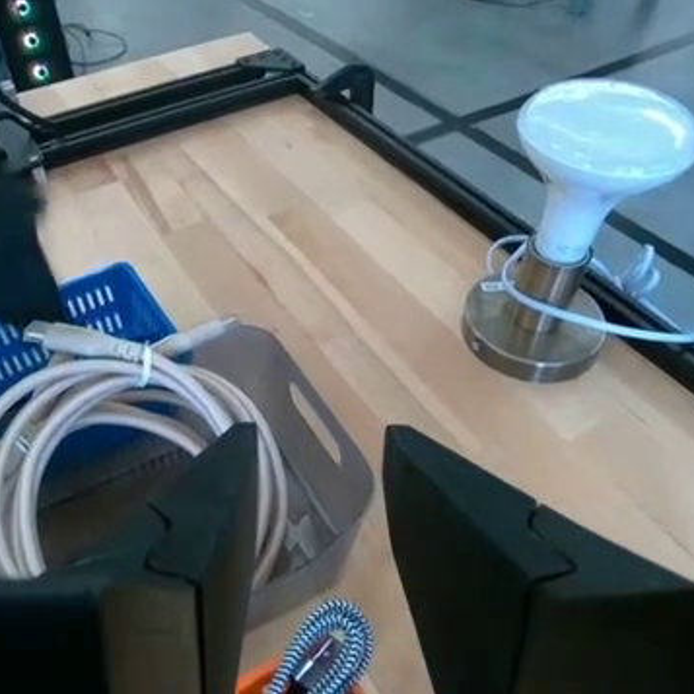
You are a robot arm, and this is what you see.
Should the white lamp be moved right or left so that it lands in the horizontal middle of the photo?
[A] left [B] right
Answer: A
If the gripper moves 100 millimetres forward, will its fingertips overshoot the white lamp?
[A] No [B] Yes
Answer: A
